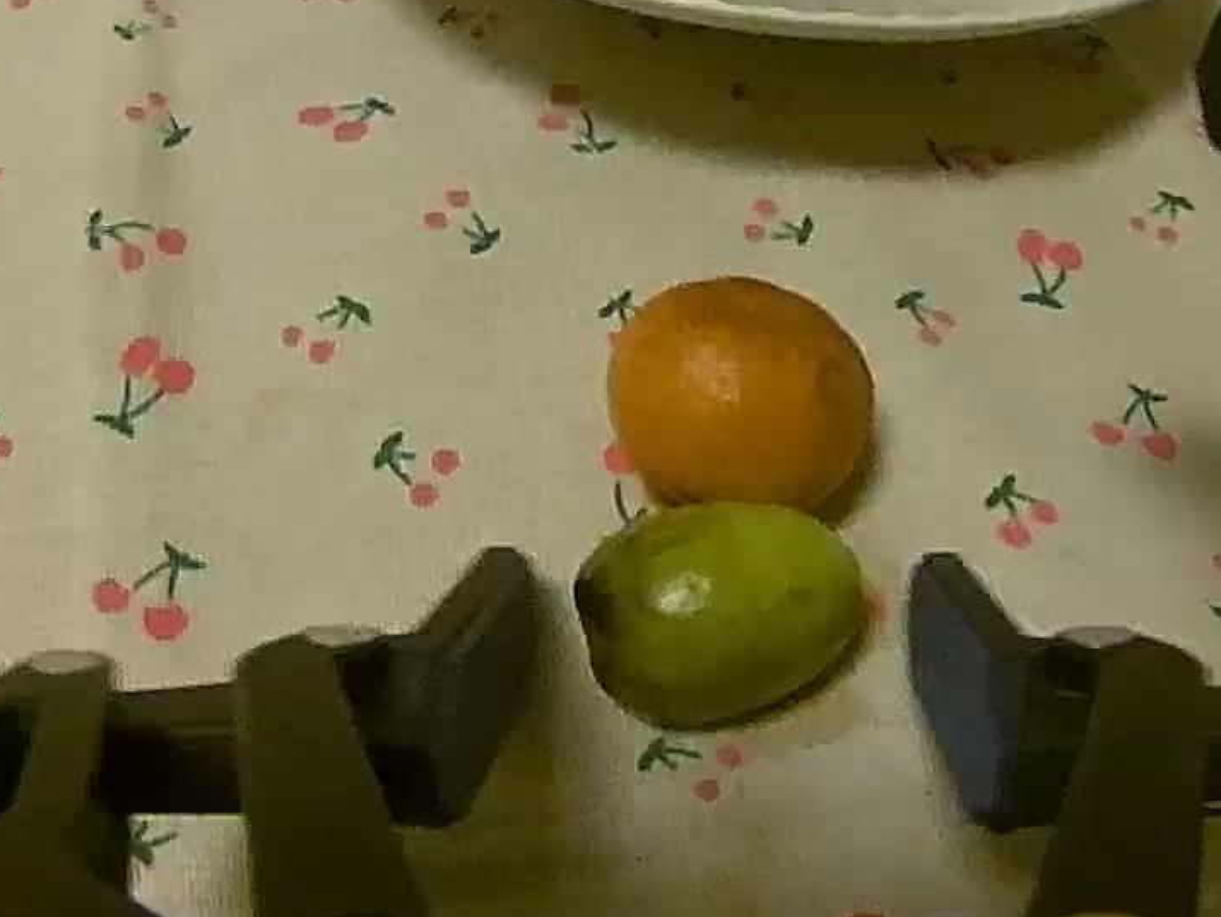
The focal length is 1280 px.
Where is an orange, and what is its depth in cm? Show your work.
Pixel: (739, 392)
Opposite edges: (607, 385), (872, 398)
Size in pixels = √((872 - 607)² + (398 - 385)²) = 265 px
Actual size ≈ 3.6 cm
Depth = focal length · actual size / size in pixels = 1280 · 3.6 / 265 = 17.4 cm
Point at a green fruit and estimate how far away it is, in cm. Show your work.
Pixel: (710, 608)
Opposite edges: (589, 644), (858, 571)
Size in pixels = √((858 - 589)² + (644 - 571)²) = 279 px
Actual size ≈ 3.5 cm
Depth = focal length · actual size / size in pixels = 1280 · 3.5 / 279 = 16.1 cm
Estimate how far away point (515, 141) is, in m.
0.227
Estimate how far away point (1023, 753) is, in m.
0.100
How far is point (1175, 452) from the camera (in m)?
0.197
